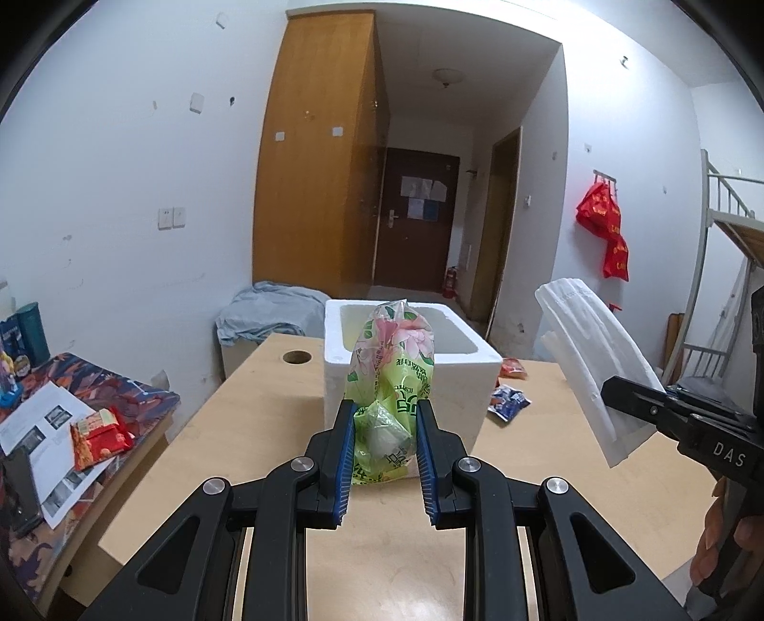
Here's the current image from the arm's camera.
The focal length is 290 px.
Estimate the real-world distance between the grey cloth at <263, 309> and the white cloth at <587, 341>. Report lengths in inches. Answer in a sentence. Taking depth into account, the grey cloth at <263, 309> and the white cloth at <587, 341> are 59.7 inches apart.
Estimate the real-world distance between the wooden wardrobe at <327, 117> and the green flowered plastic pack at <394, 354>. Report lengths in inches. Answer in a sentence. Taking depth into account, the wooden wardrobe at <327, 117> and the green flowered plastic pack at <394, 354> are 70.8 inches apart.
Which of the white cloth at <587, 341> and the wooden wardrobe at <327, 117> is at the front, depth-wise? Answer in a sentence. Looking at the white cloth at <587, 341> and the wooden wardrobe at <327, 117>, the camera sits closer to the white cloth.
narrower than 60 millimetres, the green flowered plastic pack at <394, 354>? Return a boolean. True
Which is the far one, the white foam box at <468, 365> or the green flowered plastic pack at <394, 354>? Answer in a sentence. Between the white foam box at <468, 365> and the green flowered plastic pack at <394, 354>, the object deeper in the scene is the white foam box.
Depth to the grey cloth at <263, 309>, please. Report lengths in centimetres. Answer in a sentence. The range from the camera to the grey cloth at <263, 309> is 145.9 centimetres.
